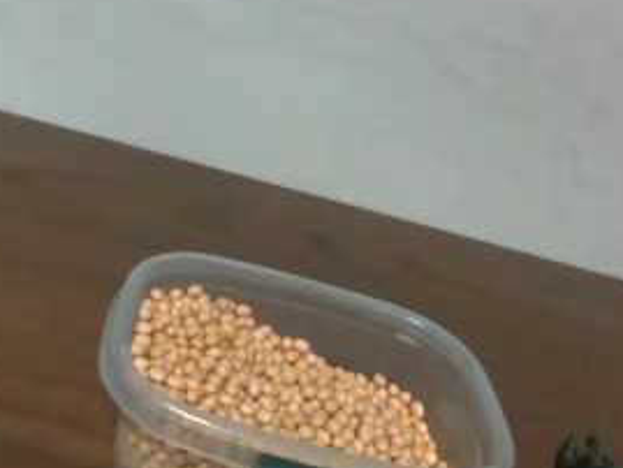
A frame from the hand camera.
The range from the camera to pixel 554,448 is 42.4 cm.
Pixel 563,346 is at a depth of 52.9 cm.
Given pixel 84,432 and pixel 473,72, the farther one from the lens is pixel 473,72.
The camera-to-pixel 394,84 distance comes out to 59.9 cm.
